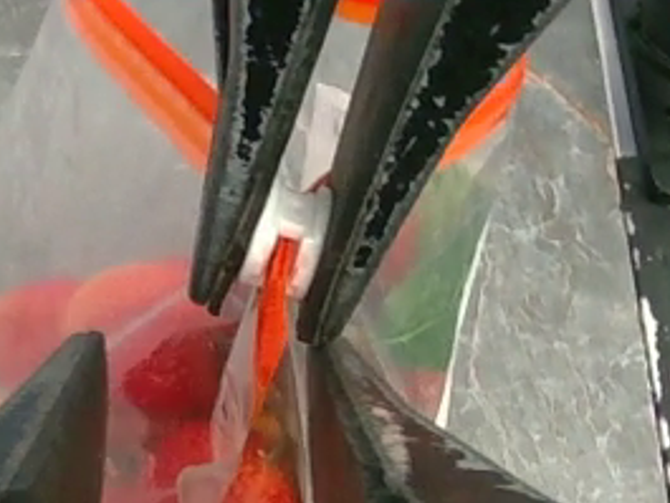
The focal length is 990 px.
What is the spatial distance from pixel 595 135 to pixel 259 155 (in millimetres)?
404

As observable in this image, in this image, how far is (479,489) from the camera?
0.09m

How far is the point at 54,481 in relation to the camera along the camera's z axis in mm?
98

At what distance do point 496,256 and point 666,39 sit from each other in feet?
0.48

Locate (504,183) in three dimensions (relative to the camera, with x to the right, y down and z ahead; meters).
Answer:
(0.077, -0.032, 0.468)

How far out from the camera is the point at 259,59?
10.5 cm

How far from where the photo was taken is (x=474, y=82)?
104 millimetres

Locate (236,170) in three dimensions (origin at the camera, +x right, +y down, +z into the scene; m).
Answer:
(-0.012, -0.009, 0.115)

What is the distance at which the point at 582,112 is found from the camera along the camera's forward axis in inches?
19.66

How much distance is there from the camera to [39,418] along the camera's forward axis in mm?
104

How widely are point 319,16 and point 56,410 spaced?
0.170 feet

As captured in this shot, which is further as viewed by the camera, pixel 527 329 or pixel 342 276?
pixel 527 329

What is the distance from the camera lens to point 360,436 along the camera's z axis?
103 mm

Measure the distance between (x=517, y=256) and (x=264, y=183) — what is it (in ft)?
1.12

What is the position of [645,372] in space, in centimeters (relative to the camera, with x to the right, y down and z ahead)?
(12.7, 5.0, 42.6)

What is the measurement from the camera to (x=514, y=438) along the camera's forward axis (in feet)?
1.32

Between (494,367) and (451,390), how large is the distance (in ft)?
0.07

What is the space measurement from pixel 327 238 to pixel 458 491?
4.1 cm

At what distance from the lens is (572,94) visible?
50.5 cm
